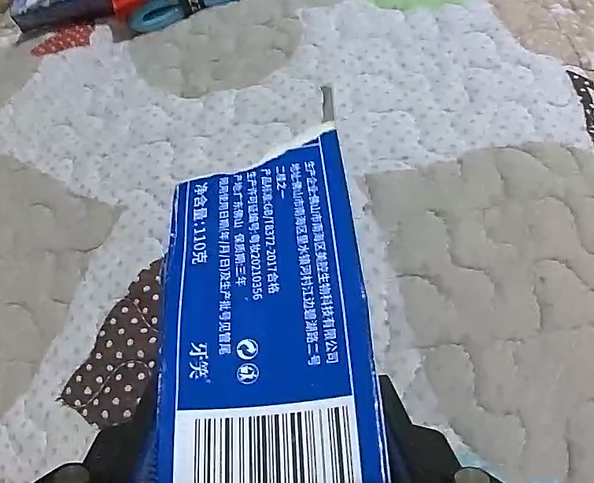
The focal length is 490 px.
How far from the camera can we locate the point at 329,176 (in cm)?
12.0

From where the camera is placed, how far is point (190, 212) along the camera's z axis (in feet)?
0.40

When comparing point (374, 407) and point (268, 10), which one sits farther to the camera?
point (268, 10)

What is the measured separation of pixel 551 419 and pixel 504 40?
158 millimetres

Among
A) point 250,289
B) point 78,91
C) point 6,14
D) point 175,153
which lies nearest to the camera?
point 250,289

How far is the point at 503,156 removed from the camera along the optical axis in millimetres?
159

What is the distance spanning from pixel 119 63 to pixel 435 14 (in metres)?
0.15

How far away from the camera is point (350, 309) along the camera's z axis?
100mm

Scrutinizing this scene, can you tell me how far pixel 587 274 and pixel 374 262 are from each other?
0.07 m

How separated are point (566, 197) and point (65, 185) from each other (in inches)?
7.50

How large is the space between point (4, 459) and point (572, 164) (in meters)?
0.22

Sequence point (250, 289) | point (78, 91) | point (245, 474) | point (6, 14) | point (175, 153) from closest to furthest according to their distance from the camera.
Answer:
point (245, 474) < point (250, 289) < point (175, 153) < point (78, 91) < point (6, 14)

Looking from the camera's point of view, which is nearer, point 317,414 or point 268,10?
point 317,414

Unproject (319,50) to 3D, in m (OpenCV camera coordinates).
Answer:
(0.010, -0.083, 0.199)

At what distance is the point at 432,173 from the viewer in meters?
0.16

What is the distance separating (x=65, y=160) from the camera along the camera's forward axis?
190mm

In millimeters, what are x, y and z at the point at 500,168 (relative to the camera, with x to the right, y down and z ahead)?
(71, -25, 156)

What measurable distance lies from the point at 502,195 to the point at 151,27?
190 mm

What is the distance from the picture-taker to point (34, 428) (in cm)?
13.2

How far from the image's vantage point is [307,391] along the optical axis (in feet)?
0.30

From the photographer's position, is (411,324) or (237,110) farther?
(237,110)

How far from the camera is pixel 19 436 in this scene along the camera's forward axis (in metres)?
0.13

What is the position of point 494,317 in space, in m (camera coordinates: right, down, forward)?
(0.058, 0.022, 0.131)
